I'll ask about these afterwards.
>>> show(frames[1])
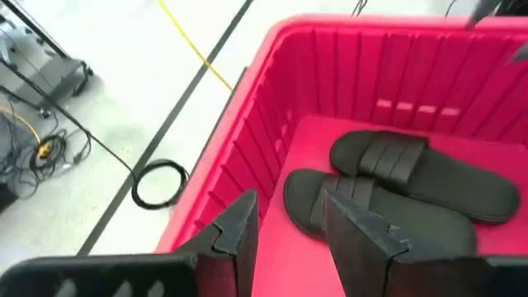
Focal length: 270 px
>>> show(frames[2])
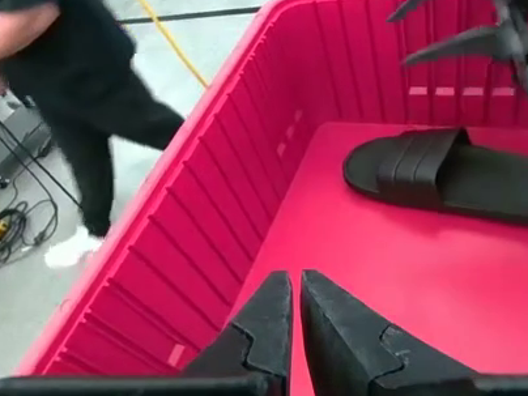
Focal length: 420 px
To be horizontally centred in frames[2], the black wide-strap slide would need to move left.
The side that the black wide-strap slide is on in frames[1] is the right.
